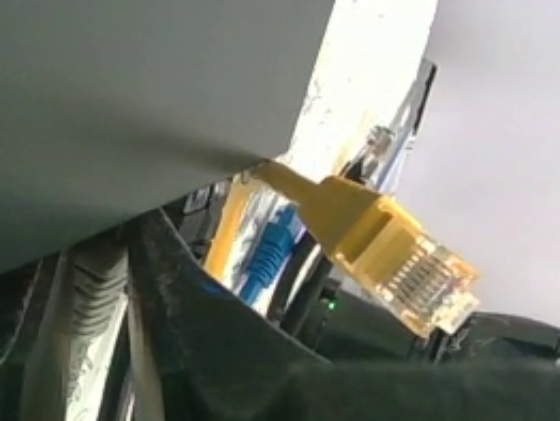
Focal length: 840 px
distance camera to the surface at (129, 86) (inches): 4
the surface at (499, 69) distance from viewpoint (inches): 27
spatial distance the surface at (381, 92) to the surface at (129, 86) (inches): 16
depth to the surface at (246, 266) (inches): 13
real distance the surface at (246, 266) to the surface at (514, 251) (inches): 20
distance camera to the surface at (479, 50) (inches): 27
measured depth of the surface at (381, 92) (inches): 20
